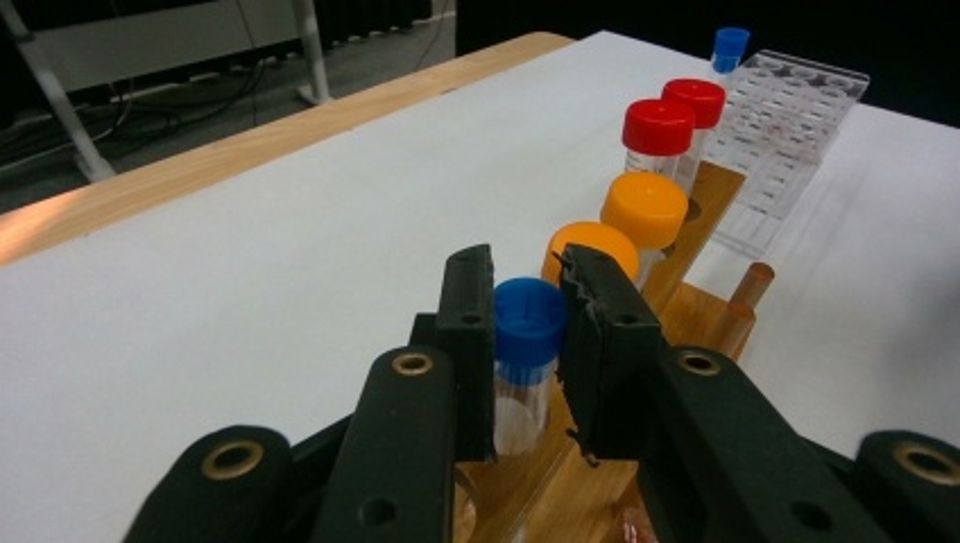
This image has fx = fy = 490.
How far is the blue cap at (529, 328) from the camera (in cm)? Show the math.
True size ≈ 1.6 cm
Endpoints: (529, 281), (529, 367)
Size in pixels = 367 - 281 = 86 px
Distance from the camera = focal length · true size / size in pixels = 490 · 1.6 / 86 = 9.1 cm
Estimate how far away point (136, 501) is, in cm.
18.7
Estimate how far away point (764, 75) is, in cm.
35.3
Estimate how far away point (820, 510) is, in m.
0.047
